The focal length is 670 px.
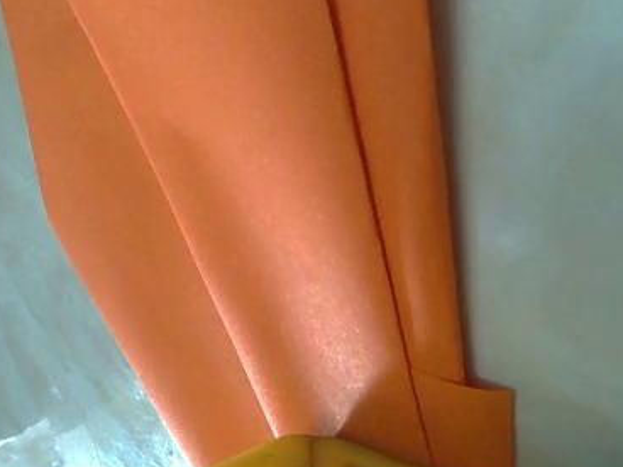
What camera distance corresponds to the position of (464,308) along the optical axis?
0.069 metres

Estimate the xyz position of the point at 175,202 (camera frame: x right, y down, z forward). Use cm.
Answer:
(-1.9, -0.4, 9.4)

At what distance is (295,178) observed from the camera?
74 millimetres

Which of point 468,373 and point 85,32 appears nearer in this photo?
point 468,373

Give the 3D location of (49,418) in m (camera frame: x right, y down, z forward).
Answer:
(-0.071, 0.050, 0.181)

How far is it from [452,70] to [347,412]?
4.4cm

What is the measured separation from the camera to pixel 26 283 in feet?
0.529

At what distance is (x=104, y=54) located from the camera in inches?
3.59

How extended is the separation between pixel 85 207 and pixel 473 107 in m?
0.079

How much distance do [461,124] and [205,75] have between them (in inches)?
1.23

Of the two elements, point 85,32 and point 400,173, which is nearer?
point 400,173

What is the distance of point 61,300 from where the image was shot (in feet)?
0.483

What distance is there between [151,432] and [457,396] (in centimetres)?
8.3

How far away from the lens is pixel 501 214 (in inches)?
2.46

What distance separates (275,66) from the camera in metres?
0.069

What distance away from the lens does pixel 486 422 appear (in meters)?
0.070

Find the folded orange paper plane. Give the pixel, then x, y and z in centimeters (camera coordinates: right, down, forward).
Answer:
(254, 146), at (-0.6, -1.0, 7.6)
